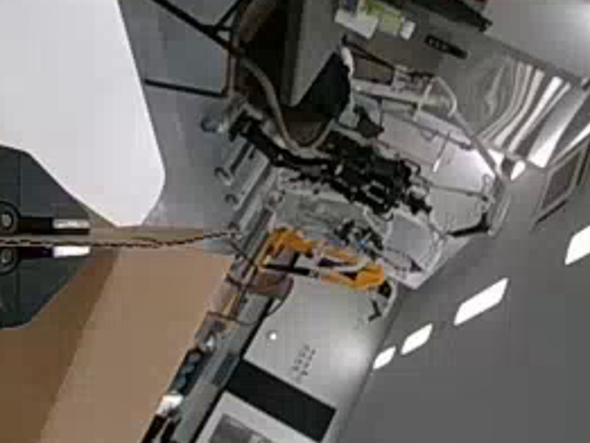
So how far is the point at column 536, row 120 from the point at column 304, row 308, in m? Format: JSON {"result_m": 4.59}
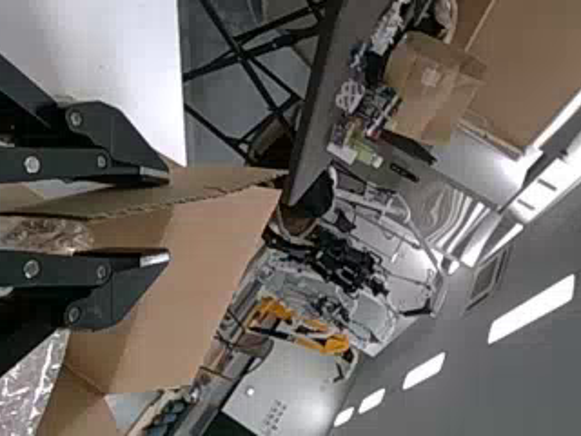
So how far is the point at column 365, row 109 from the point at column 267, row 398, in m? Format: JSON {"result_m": 7.94}
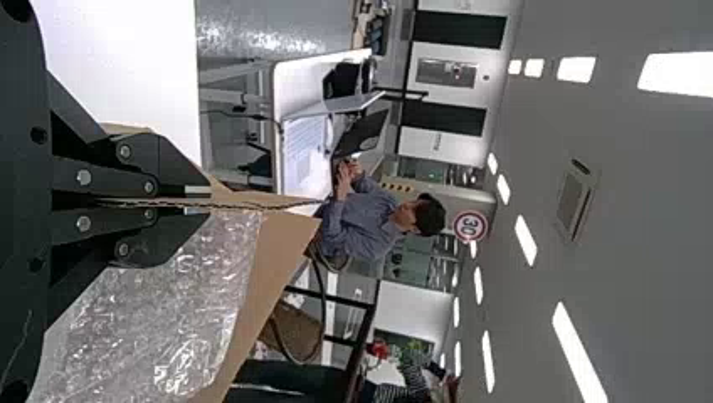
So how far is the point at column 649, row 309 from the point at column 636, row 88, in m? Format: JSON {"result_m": 1.88}
